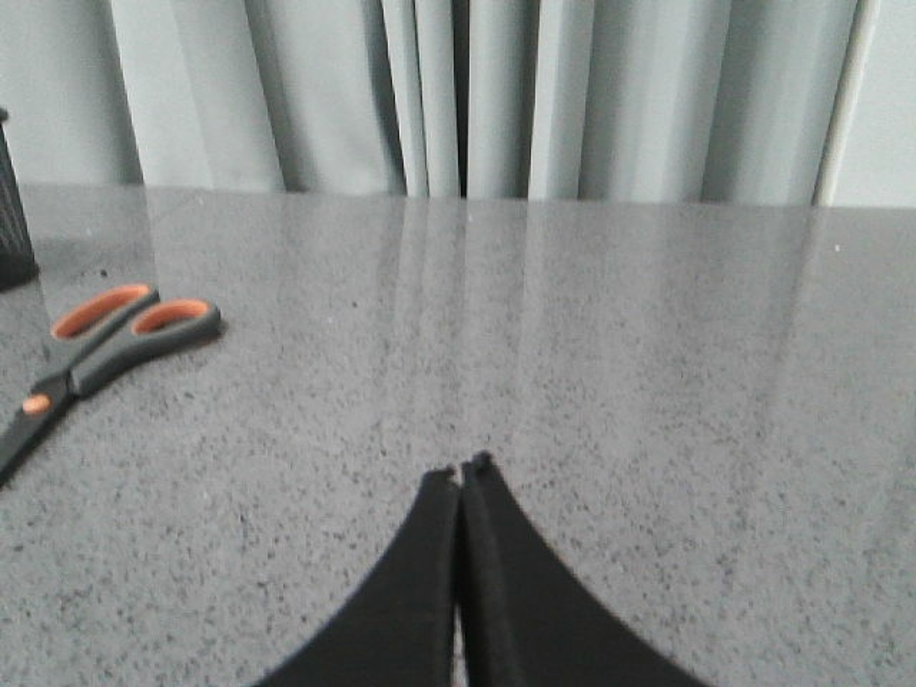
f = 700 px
| the scissors seen at 122,328 forward offset from the gripper tips along the tool axis | 240 mm |
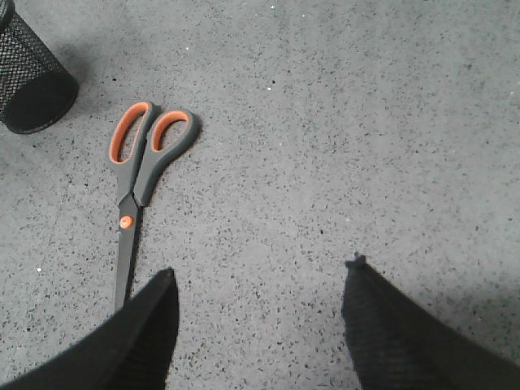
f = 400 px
| the scissors seen at 138,172 forward offset from the gripper tips along the tool axis | 216 mm |
